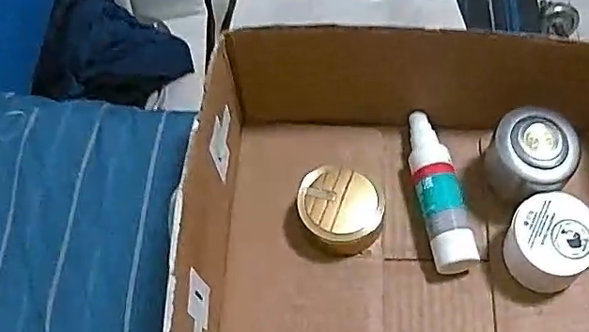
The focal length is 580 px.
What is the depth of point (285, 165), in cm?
46.9
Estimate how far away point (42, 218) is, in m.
0.439
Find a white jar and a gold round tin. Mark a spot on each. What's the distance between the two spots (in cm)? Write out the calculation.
White jar: at (551, 241), depth ≈ 40.1 cm
Gold round tin: at (340, 208), depth ≈ 42.0 cm
Difference across the image ≈ 15.5 cm
Depth difference = 42.0 - 40.1 = 1.9 cm
Total distance = sqrt(difference across the image^2 + depth difference^2) = sqrt(15.5^2 + 1.9^2) = 15.6 cm
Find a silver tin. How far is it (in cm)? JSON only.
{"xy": [533, 151], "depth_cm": 41.7}
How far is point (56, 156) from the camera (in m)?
0.466
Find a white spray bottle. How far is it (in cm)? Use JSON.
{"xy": [439, 206], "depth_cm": 42.7}
